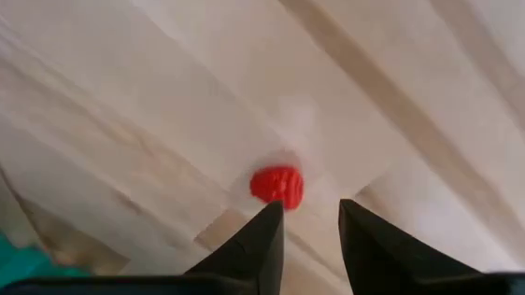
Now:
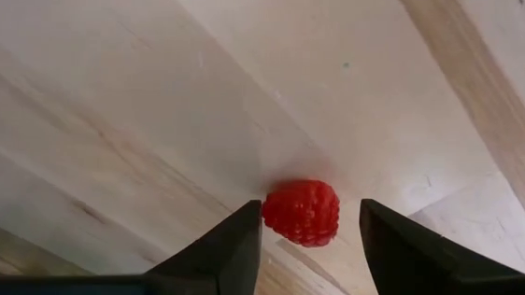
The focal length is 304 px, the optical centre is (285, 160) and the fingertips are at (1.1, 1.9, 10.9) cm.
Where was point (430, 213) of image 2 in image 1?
[374, 187]
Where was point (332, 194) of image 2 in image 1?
[298, 176]
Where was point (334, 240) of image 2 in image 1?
[301, 208]
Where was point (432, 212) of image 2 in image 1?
[376, 187]
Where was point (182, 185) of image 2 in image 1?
[194, 176]
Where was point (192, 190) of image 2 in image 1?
[201, 179]
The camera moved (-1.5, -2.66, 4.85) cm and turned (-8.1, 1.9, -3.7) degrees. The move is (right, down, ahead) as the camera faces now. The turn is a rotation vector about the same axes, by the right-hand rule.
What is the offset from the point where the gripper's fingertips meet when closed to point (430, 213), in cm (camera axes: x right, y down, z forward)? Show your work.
In image 1: (374, 187)
Lens distortion: small
Corrected for the turn = (374, 187) rotated by (8.1, -1.9, 3.7) degrees = (362, 149)
Disparity in x = 362 - 430 = -68 px
Pixels from centre = 362 - 285 = 77 px
Depth = (focal length · move right - pixels from centre · move ahead) / disparity = (304 · (-1.5) - 77 · 4.85) / (-68) = (-456 - 373.45) / (-68) = -829.45 / (-68) = 12.2 cm
Right of the camera = (x - centre x) · depth / focal length = (430 - 285) · 12.2 / 304 = 5.8 cm
Down from the camera = (y - centre y) · depth / focal length = (213 - 160) · 12.2 / 304 = 2.1 cm
From the fingertips = (right, down, depth) - fingertips = (5.8, 2.1, 12.2) - (1.1, 1.9, 10.9) = (4.7, 0.2, 1.3) cm
Would closing now pinch that exact spot? maybe
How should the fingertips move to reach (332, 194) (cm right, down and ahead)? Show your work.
In image 1: (298, 176)
Lens distortion: small
Corrected for the turn = (298, 176) rotated by (8.1, -1.9, 3.7) degrees = (288, 133)
Disparity in y = 133 - 194 = -61 px
Pixels from centre = 133 - 160 = -27 px
Depth = (focal length · move down - pixels from centre · move ahead) / disparity = (304 · (-2.66) - (-27) · 4.85) / (-61) = (-808.64 - (-130.95)) / (-61) = -677.69 / (-61) = 11.1 cm
Right of the camera = (x - centre x) · depth / focal length = (332 - 285) · 11.1 / 304 = 1.7 cm
Down from the camera = (y - centre y) · depth / focal length = (194 - 160) · 11.1 / 304 = 1.2 cm
From the fingertips = (right, down, depth) - fingertips = (1.7, 1.2, 11.1) - (1.1, 1.9, 10.9) = (0.6, -0.7, 0.2) cm
Would closing now pinch that exact spot? yes
